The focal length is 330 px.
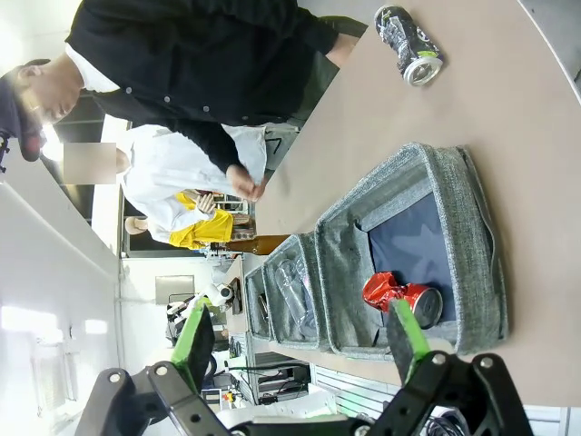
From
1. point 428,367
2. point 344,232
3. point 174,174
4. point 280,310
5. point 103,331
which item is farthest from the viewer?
point 103,331

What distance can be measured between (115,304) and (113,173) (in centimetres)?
404.3

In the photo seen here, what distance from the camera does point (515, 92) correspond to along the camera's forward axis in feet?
0.86

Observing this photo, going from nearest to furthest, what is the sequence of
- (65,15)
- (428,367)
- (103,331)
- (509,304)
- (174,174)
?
(428,367), (509,304), (174,174), (65,15), (103,331)

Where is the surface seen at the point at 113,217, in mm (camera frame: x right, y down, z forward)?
(-3026, -118, 5007)

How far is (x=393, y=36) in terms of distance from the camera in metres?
0.39

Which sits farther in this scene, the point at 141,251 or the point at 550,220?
the point at 141,251

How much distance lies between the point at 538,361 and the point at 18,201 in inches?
123.58

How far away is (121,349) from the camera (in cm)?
438.3

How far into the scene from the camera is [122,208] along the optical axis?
16.626 feet

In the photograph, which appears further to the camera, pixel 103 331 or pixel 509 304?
pixel 103 331

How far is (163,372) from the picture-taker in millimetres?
90

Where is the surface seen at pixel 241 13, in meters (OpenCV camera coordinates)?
(-0.104, -0.437, 0.575)

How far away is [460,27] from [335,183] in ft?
1.31

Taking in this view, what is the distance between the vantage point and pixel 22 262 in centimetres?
201.9

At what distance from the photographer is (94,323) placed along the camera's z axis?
3.49m

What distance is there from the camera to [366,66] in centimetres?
52.8

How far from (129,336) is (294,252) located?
16.084ft

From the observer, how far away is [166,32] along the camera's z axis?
0.56 m

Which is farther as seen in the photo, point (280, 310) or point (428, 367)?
point (280, 310)

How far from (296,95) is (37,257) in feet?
9.25

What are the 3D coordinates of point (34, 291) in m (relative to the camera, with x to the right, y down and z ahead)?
(-2.194, 0.570, 2.152)

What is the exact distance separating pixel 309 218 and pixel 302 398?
0.65 metres
